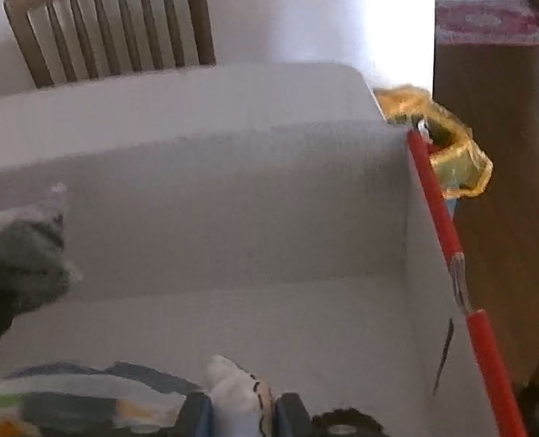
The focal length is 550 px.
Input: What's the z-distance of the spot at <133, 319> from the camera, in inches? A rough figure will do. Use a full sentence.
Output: Looking through the camera, the spot at <133, 319> is about 13 in away.
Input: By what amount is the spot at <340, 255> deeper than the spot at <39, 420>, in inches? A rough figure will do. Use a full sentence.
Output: The spot at <340, 255> is farther from the camera than the spot at <39, 420> by 5 in.
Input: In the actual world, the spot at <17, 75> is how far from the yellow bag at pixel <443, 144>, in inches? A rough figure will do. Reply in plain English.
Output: Straight-line distance, the spot at <17, 75> to the yellow bag at pixel <443, 144>: 43 in.
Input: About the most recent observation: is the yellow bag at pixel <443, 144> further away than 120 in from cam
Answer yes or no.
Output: No
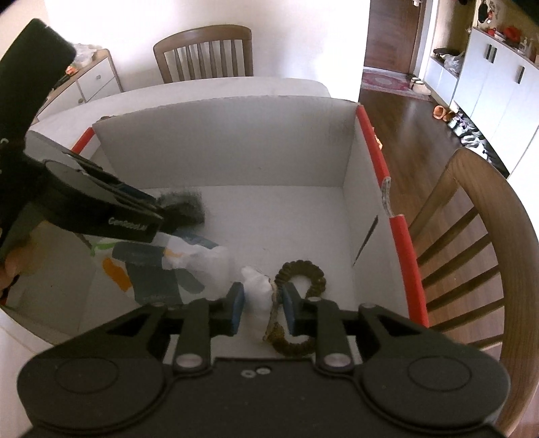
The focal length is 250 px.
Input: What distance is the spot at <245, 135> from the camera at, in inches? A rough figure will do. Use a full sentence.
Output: The camera depth at the spot at <245, 135> is 9 in.
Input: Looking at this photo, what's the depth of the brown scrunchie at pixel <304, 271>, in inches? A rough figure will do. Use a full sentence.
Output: The camera sees the brown scrunchie at pixel <304, 271> at a depth of 8 in.
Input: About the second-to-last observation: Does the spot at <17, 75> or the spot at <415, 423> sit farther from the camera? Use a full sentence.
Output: Out of the spot at <17, 75> and the spot at <415, 423>, the one further from the camera is the spot at <17, 75>.
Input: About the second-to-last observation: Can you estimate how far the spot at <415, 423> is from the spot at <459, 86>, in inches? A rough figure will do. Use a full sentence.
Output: In the real scene, the spot at <459, 86> and the spot at <415, 423> are separated by 79 in, point to point.
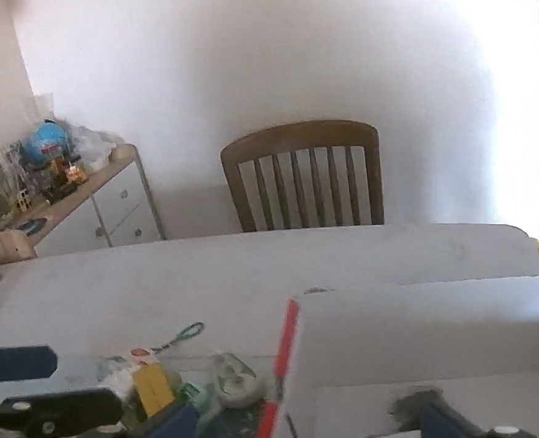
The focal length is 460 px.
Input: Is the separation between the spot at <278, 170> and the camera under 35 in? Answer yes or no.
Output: No
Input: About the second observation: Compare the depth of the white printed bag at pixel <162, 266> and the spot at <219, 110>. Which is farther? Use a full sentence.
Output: Measured from the camera, the farther of the white printed bag at pixel <162, 266> and the spot at <219, 110> is the spot at <219, 110>.
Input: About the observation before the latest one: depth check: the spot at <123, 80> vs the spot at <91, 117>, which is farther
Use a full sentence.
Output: Checking the spot at <123, 80> against the spot at <91, 117>, the farther from the camera turns out to be the spot at <123, 80>.
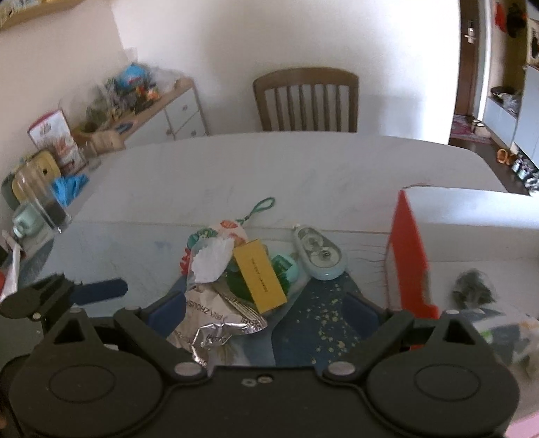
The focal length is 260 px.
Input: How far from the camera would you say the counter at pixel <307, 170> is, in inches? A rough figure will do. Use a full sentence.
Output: From the look of it, the counter at pixel <307, 170> is 18 in from the camera.
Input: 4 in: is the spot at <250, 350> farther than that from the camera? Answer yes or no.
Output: Yes
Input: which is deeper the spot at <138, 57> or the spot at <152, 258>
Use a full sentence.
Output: Comparing how far the spot at <138, 57> and the spot at <152, 258> are from the camera, the farther is the spot at <138, 57>.
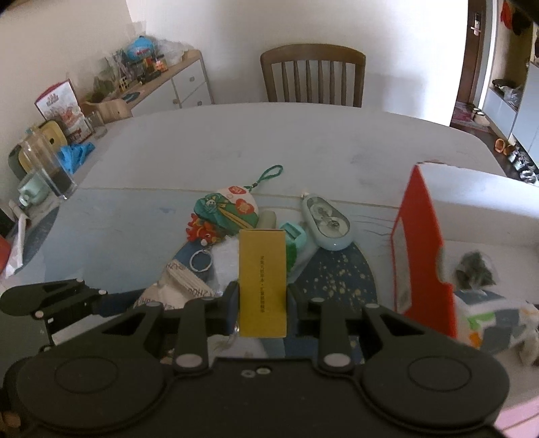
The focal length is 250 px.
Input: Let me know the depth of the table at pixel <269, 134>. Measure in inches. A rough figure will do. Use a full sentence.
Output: From the lens, the table at pixel <269, 134> is about 18 in away.
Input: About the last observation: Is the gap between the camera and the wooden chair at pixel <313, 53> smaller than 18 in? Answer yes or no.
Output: No
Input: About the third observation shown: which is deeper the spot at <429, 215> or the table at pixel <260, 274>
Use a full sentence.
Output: Of the spot at <429, 215> and the table at pixel <260, 274>, the one farther from the camera is the spot at <429, 215>.
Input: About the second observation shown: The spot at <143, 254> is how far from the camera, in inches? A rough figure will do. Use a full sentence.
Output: The photo places the spot at <143, 254> at a depth of 7 in.
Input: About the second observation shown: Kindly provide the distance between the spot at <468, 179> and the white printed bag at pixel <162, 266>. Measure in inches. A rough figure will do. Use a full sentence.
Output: Measured in 3D, the distance from the spot at <468, 179> to the white printed bag at pixel <162, 266> is 17 in.
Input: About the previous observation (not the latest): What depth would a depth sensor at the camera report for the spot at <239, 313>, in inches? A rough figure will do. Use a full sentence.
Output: From where the picture was taken, the spot at <239, 313> is about 10 in away.
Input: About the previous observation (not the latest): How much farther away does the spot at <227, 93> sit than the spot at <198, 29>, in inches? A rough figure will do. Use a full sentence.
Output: Seen from the camera, the spot at <227, 93> lies further off than the spot at <198, 29> by about 9 in.
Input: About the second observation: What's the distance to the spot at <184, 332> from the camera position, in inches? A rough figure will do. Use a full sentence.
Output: The camera is separated from the spot at <184, 332> by 3 in.
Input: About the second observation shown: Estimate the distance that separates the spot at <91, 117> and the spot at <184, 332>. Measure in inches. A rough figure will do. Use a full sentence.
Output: The straight-line distance between the spot at <91, 117> and the spot at <184, 332> is 25 in.
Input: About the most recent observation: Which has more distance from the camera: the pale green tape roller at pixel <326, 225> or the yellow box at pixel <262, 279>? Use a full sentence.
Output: Between the yellow box at pixel <262, 279> and the pale green tape roller at pixel <326, 225>, the object deeper in the scene is the pale green tape roller.
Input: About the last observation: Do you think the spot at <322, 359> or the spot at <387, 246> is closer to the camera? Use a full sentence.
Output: From the camera's viewpoint, the closer of the spot at <322, 359> and the spot at <387, 246> is the spot at <322, 359>.
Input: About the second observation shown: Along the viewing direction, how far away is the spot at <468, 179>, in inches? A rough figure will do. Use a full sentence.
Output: The distance between the lens and the spot at <468, 179> is 12 in.
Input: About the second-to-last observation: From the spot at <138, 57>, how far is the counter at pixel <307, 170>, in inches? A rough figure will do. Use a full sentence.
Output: The estimated distance from the counter at pixel <307, 170> to the spot at <138, 57> is 48 in.
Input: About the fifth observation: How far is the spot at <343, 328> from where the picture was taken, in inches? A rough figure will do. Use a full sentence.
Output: From the lens, the spot at <343, 328> is about 3 in away.
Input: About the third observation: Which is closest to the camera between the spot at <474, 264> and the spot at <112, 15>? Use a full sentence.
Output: Looking at the spot at <474, 264> and the spot at <112, 15>, the camera sits closer to the spot at <474, 264>.
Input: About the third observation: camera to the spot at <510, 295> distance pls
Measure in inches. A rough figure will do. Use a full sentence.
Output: The depth of the spot at <510, 295> is 14 in.
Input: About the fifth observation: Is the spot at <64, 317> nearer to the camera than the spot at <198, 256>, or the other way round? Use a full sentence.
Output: When the spot at <198, 256> and the spot at <64, 317> are compared by distance to the camera, the closer is the spot at <64, 317>.
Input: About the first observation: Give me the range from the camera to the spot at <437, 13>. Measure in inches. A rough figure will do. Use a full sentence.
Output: Measured from the camera, the spot at <437, 13> is 99 in away.
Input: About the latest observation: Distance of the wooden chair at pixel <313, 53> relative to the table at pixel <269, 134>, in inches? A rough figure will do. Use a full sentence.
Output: Between the table at pixel <269, 134> and the wooden chair at pixel <313, 53>, the distance is 29 in.
